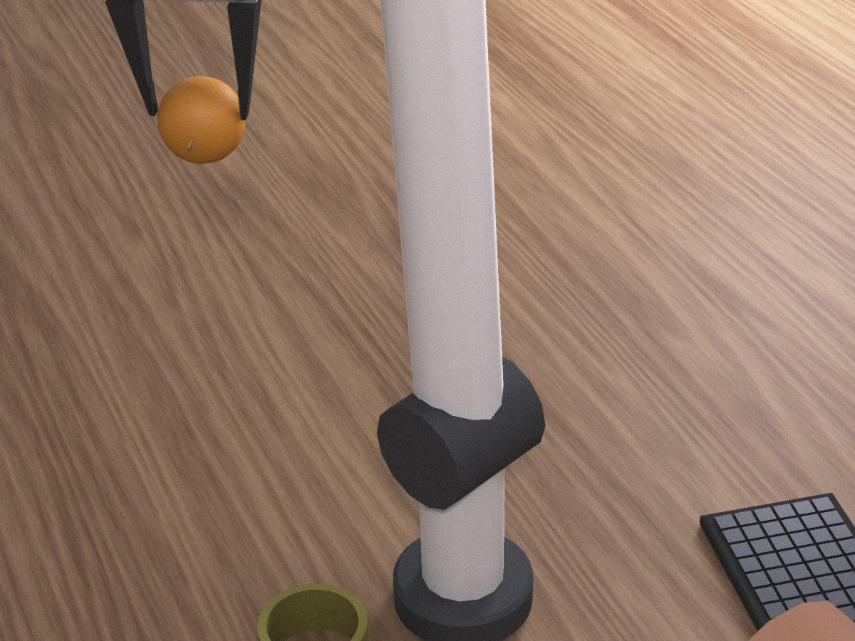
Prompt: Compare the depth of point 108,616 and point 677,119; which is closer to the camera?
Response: point 108,616

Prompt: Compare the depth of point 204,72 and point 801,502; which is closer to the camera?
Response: point 801,502

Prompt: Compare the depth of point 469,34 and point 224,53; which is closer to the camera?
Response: point 469,34

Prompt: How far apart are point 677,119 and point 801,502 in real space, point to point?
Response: 0.77 m

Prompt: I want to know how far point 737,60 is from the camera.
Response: 2.24 m

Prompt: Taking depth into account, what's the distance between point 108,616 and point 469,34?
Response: 0.63 m

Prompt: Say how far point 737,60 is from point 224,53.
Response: 0.73 m

